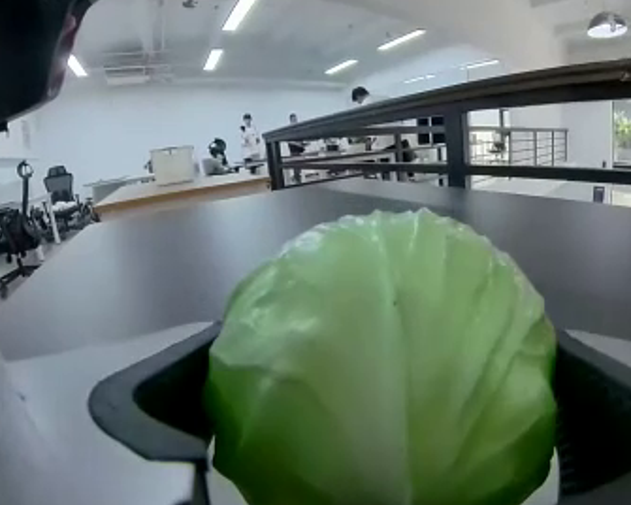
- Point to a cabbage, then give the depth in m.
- (383,364), 0.08 m
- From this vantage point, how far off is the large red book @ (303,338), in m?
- Not in the image
